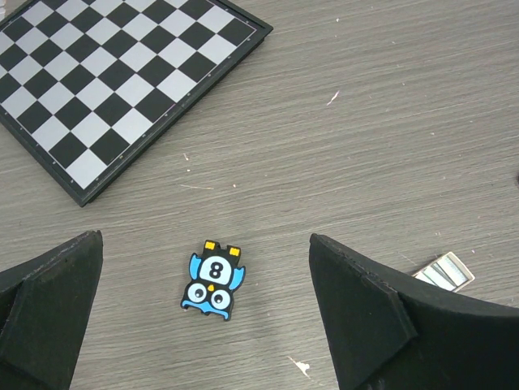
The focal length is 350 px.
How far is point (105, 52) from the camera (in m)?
0.446
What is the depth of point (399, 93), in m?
0.402
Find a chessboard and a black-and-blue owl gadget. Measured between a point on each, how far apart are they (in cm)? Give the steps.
Chessboard: at (87, 71), depth ~ 43.7 cm
Black-and-blue owl gadget: at (216, 275), depth ~ 33.2 cm
Gap in the image plane ~ 28.2 cm
Depth gap = 43.7 - 33.2 = 10.5 cm
Straight-line distance = sqrt(gap in the image plane**2 + depth gap**2) = sqrt(28.2**2 + 10.5**2) = 30.1 cm
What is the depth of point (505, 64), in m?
0.399
